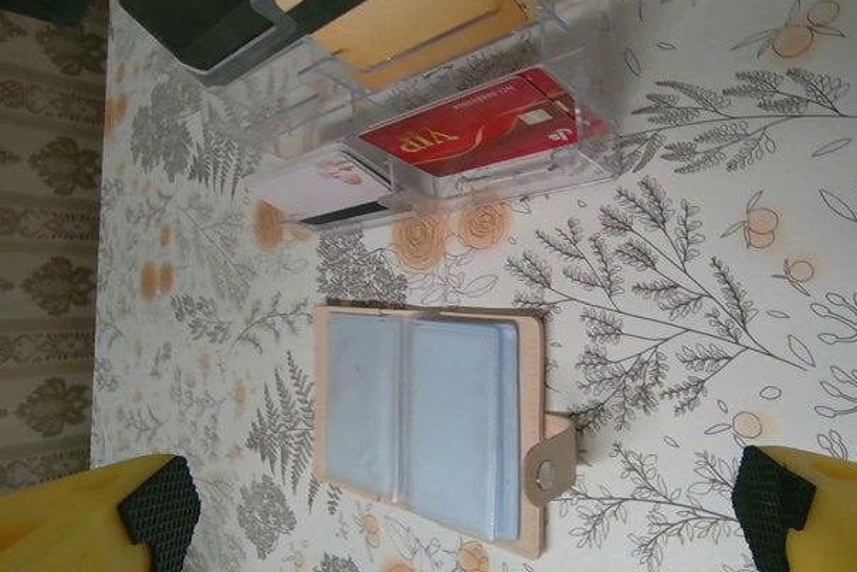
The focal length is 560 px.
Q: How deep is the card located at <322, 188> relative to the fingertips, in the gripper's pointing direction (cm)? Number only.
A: 20.5
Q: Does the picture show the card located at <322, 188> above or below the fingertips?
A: above
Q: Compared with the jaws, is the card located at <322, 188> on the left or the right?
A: left
